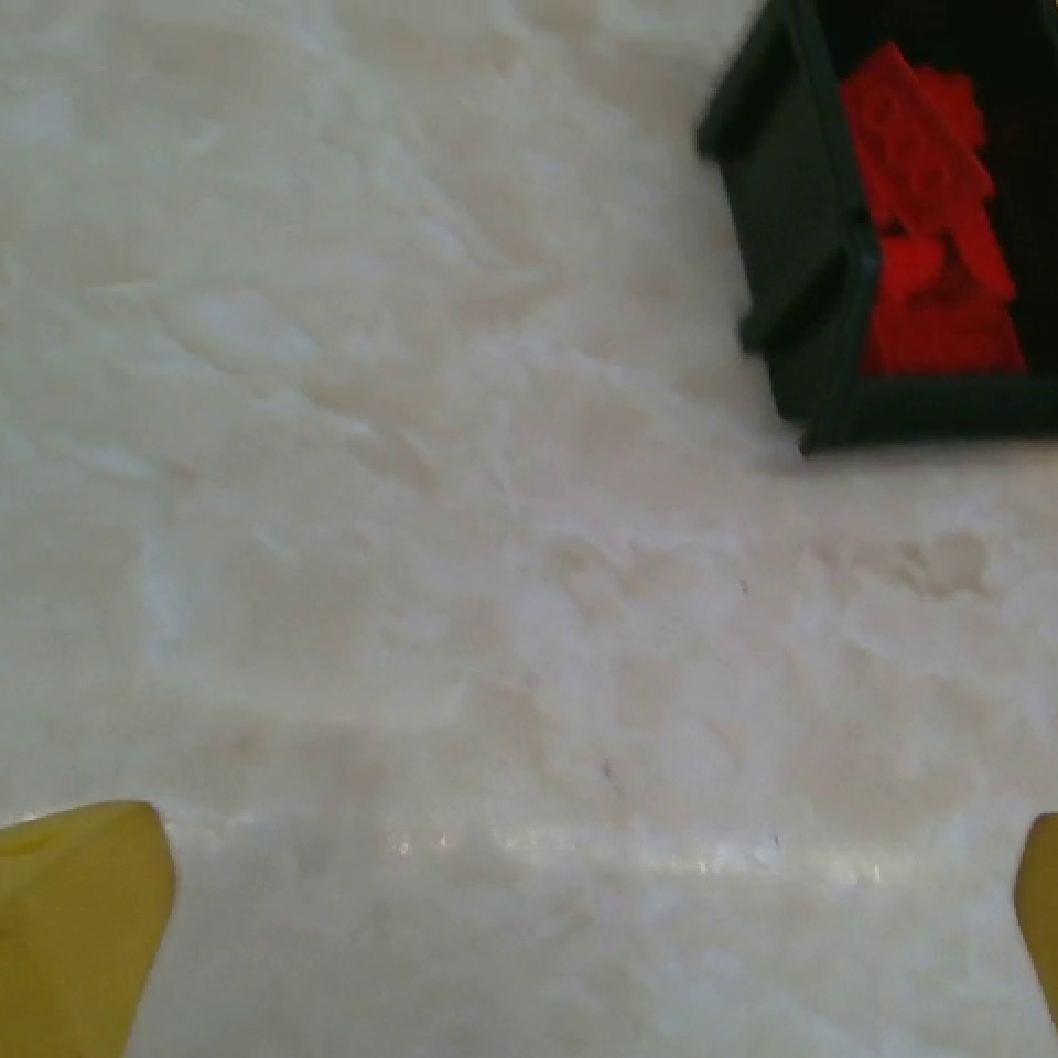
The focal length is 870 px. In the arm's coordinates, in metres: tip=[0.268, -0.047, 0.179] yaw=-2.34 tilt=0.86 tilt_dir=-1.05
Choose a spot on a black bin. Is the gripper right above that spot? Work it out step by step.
Black bin: pixel (779, 265)
Where the gripper would land: (410, 855)
Gap right in the picture ≈ 0.110 m
Gap up in the picture ≈ 0.198 m
Picture right, in the arm's axes = (cos(yaw), sin(yaw)) = (cos(-2.34), sin(-2.34)) = (-0.696, -0.718)
Picture up, in the arm's axes = (-sin(yaw), cos(yaw)) = (0.718, -0.696)
Move = gap right * picture right + gap up * picture up = 0.110 * (-0.696, -0.718) + 0.198 * (0.718, -0.696) = (0.066, -0.217) m
Goal = tip + move = (0.268, -0.047) + (0.066, -0.217) = (0.334, -0.264) m
Length of the move = sqrt(0.066^2 + (-0.217)^2) = 0.227 m
Lined up (within 0.02 m)? 0.227 >= 0.02, so no
